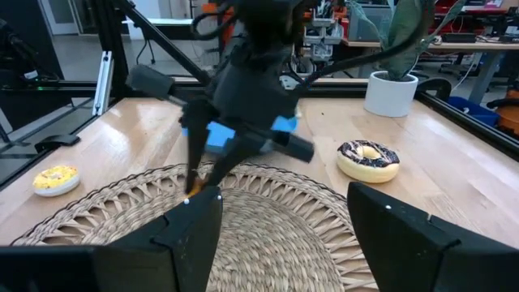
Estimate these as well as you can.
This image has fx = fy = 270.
From fingertips to the yellow-iced donut at (x=57, y=179), what's the distance?
=> 0.333 m
